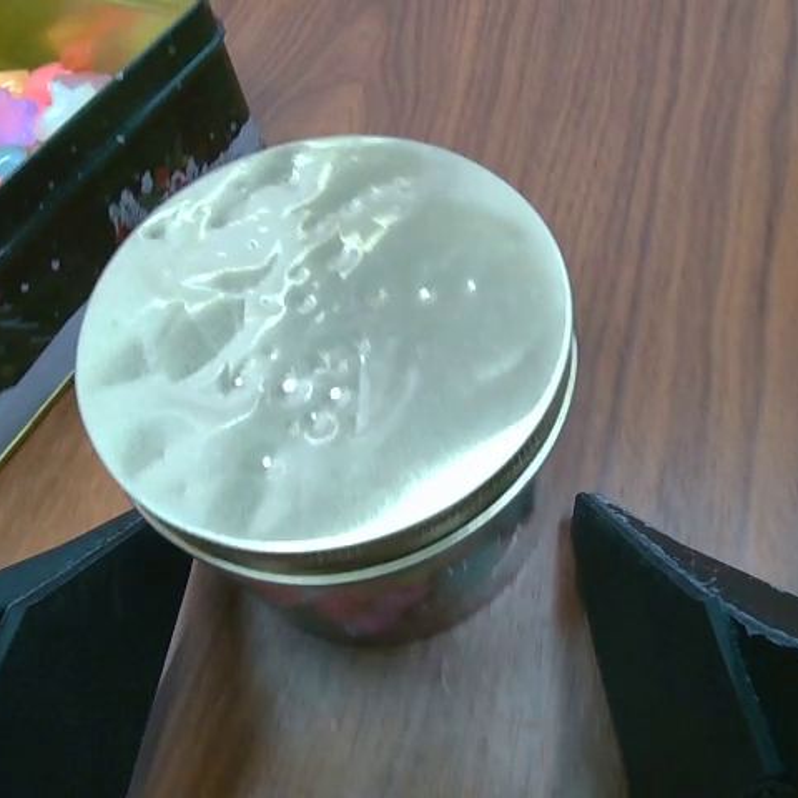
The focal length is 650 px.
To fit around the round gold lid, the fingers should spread 8 cm.
